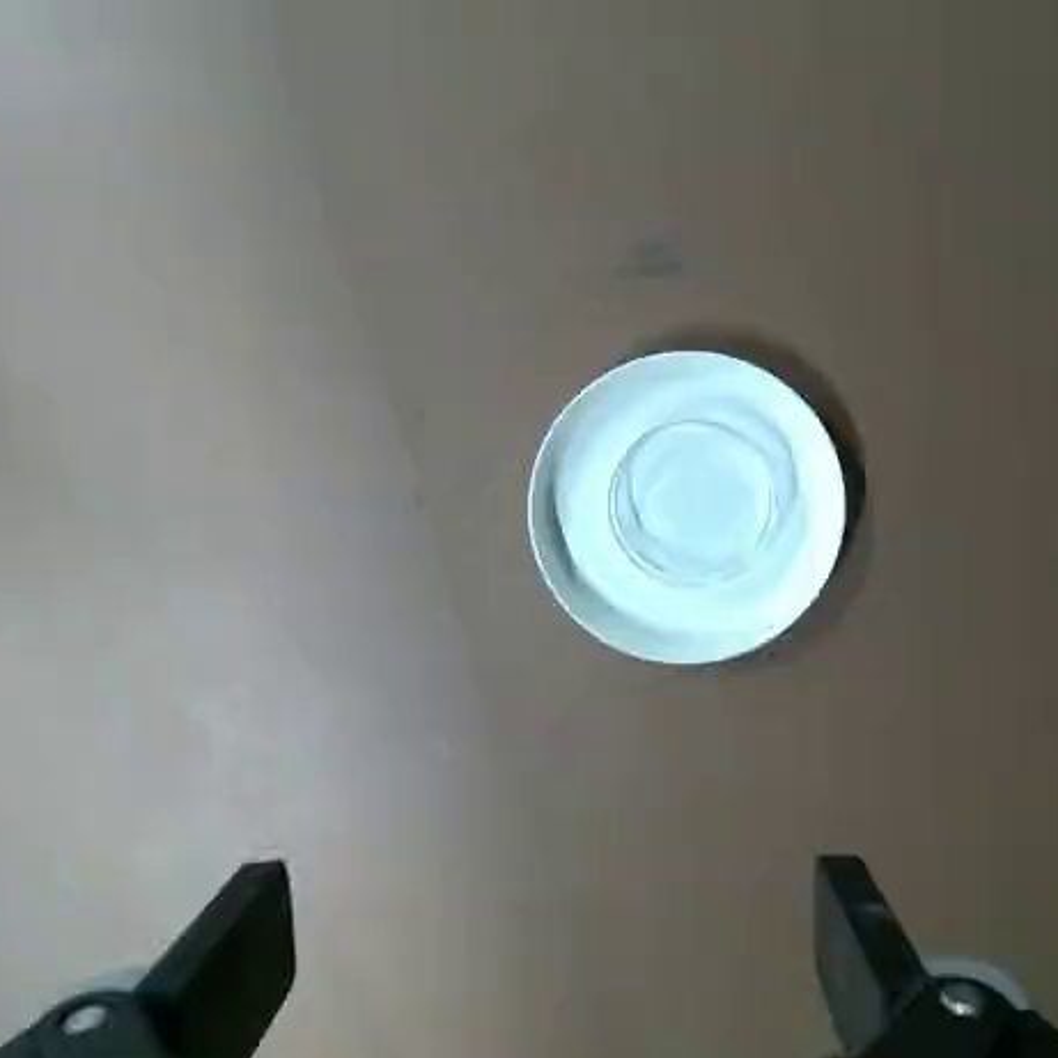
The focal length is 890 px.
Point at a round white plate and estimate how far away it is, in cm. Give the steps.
Position in the image: (687, 503)
Endpoints: (529, 507), (845, 507)
Span in pixels = 845 - 529 = 316 px
Actual span ~ 18.7 cm
Distance from the camera = focal length * actual span / span in pixels = 890 * 18.7 / 316 = 52.7 cm
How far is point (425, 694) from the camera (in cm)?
57.4
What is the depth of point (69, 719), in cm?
58.8
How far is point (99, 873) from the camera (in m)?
0.611
